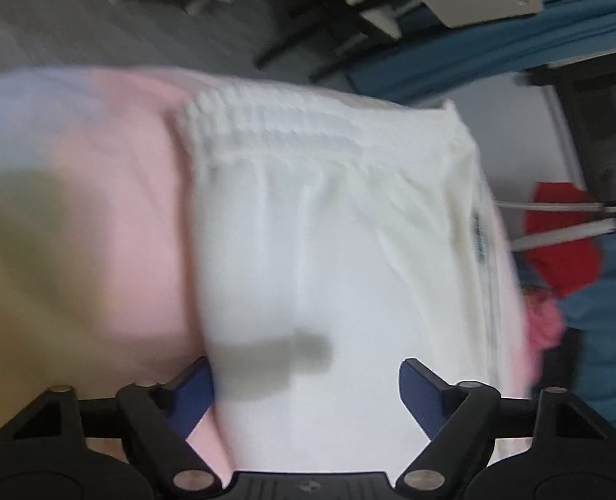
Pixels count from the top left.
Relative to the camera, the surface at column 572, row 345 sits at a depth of 150.3 cm.
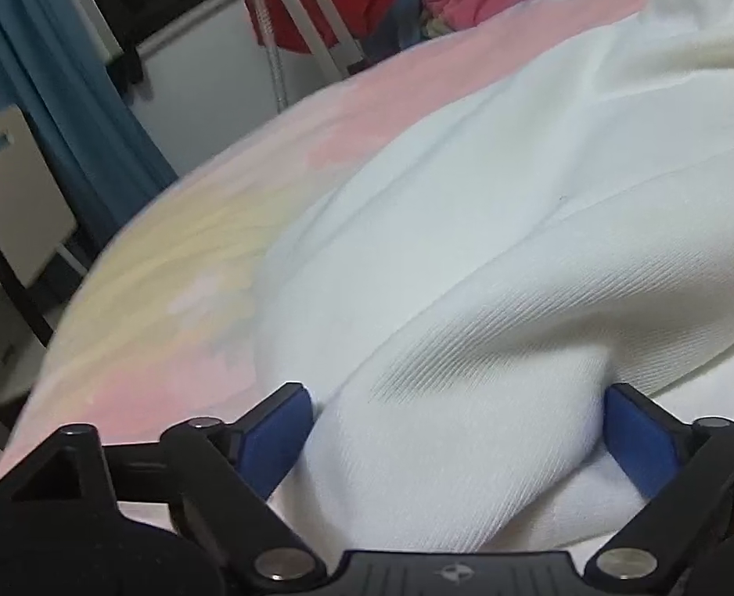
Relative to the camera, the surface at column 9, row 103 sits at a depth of 167.1 cm.
